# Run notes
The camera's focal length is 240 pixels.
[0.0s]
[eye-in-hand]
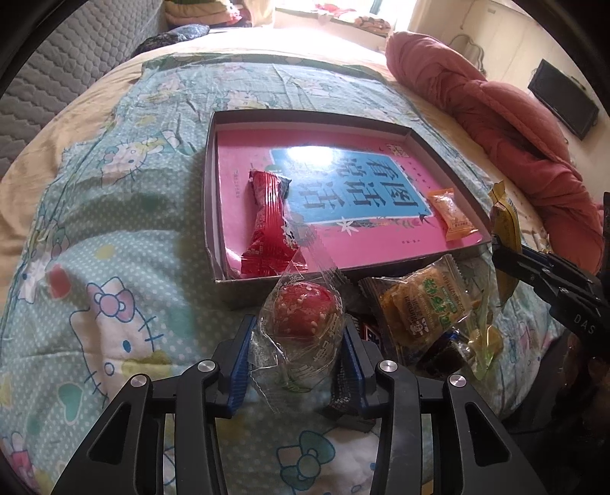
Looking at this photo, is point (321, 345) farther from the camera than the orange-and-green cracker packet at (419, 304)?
No.
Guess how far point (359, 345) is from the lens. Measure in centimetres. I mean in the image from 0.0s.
Around 8.8 centimetres.
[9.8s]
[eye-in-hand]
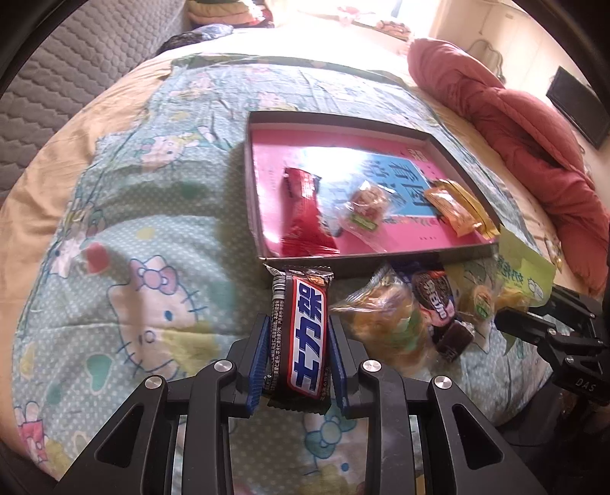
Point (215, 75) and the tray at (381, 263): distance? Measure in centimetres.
Around 52.0 centimetres.
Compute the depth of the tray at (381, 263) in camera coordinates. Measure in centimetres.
Around 16.6 centimetres.
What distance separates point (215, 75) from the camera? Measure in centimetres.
Around 37.1 centimetres.
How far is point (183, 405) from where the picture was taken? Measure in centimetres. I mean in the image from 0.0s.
Around 5.4 centimetres.
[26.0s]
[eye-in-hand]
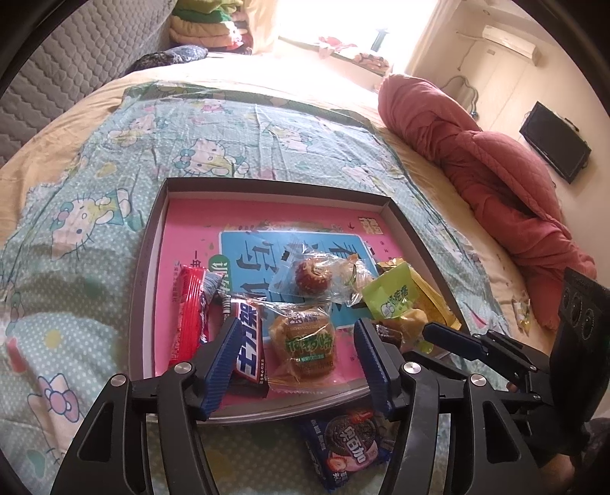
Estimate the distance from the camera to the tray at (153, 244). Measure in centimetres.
Around 17.3 centimetres.
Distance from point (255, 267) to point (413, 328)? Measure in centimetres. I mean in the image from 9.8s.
Around 11.7 centimetres.
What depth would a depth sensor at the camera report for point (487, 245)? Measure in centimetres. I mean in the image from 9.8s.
Around 19.0 centimetres.
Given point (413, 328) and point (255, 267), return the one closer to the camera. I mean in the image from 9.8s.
Point (413, 328).
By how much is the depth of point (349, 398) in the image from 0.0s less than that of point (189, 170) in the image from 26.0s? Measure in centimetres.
15.4 centimetres.
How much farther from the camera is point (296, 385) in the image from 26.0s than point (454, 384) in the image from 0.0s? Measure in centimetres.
7.7 centimetres.
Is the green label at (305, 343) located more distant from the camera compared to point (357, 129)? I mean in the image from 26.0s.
No.
